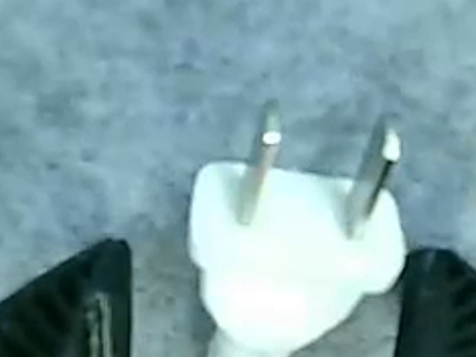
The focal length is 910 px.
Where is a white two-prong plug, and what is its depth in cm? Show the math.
Pixel: (296, 258)
Opposite edges: (191, 257), (405, 244)
Size in pixels = √((405 - 191)² + (257 - 244)²) = 214 px
Physical size ≈ 2.4 cm
Depth = focal length × physical size / size in pixels = 910 × 2.4 / 214 = 10.2 cm
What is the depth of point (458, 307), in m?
0.11
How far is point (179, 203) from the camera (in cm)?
10.9
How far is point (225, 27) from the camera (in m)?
0.09
